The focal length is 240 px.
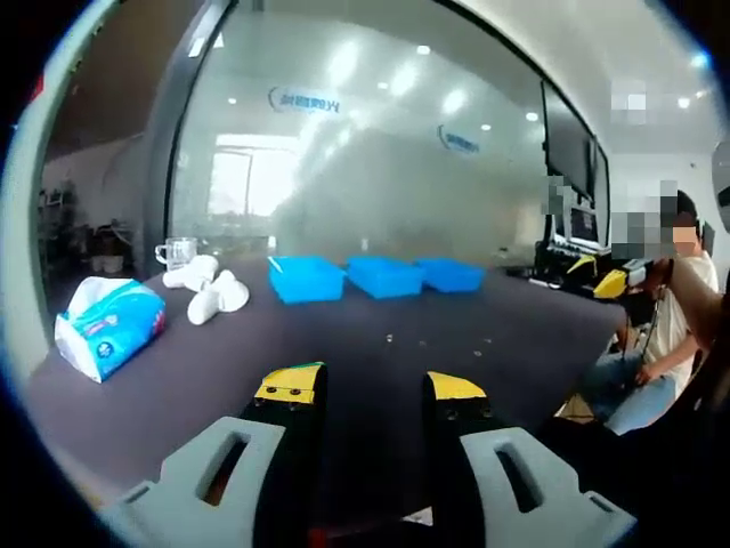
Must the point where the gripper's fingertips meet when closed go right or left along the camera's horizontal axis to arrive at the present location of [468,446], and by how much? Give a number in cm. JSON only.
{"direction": "right", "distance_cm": 3.0}

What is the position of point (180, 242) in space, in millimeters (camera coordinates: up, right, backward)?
(50, -435, -424)

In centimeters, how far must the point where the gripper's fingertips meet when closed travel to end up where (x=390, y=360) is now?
13.4

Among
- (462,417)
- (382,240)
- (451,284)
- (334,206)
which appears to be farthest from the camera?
(382,240)

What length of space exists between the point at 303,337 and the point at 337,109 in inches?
28.65

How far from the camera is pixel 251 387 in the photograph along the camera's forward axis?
17.1 cm

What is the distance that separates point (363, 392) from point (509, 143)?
4.376ft

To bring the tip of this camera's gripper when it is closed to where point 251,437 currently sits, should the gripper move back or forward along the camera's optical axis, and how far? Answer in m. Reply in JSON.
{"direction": "back", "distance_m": 0.074}

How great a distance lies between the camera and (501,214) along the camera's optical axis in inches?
41.61

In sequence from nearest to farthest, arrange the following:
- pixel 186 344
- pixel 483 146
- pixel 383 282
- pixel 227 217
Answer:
pixel 186 344 < pixel 383 282 < pixel 227 217 < pixel 483 146

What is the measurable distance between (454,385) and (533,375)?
0.661ft

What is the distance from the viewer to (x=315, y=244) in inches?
29.74

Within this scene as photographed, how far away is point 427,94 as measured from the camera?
0.79 meters

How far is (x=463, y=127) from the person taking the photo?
88.3 cm

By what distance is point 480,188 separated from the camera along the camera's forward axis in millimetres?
975

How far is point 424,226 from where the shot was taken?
896mm

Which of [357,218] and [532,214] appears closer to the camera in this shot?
[357,218]

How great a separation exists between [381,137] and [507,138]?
0.75 meters

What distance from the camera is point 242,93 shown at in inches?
21.72

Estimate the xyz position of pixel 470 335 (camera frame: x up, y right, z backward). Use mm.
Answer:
(-100, 140, -314)

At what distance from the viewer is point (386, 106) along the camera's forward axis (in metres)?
0.74

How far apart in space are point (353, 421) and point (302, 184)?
2.255 feet

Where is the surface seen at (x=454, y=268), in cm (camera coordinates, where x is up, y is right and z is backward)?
(-1.2, 23.1, -65.3)

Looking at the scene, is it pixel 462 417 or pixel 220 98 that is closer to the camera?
pixel 462 417

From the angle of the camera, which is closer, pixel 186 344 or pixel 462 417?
pixel 462 417

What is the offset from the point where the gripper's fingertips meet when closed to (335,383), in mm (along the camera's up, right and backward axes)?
(-56, -30, -73)

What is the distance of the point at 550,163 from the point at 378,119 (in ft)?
2.06
